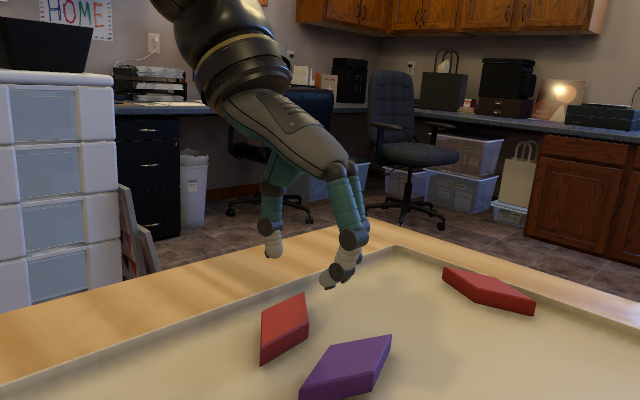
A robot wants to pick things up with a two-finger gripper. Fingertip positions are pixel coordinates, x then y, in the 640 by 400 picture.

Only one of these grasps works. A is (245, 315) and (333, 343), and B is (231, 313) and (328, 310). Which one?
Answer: A

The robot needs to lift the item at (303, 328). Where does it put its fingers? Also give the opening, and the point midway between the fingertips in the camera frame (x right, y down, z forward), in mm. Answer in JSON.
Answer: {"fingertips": [[258, 317], [313, 346]], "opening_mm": 58, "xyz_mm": [-27, 101, 351]}

